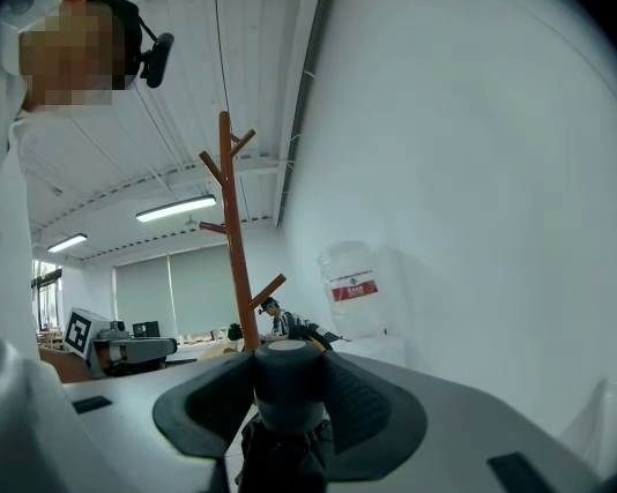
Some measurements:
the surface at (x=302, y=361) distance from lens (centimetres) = 9
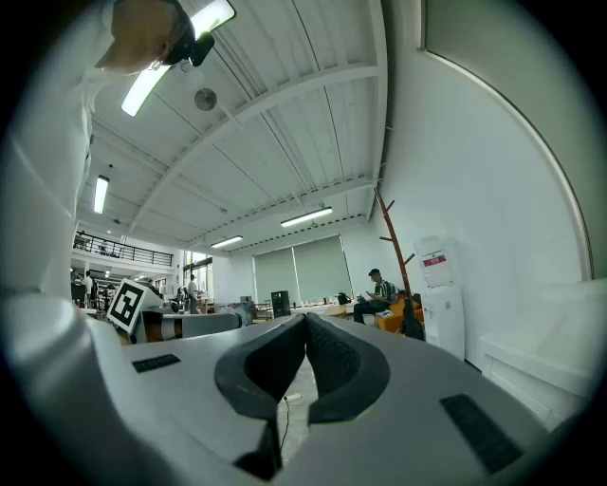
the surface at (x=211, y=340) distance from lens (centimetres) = 6
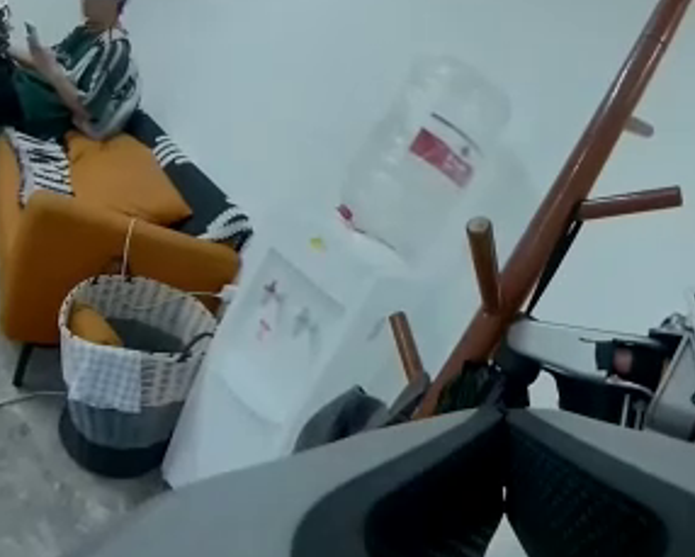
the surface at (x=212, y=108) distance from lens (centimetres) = 163
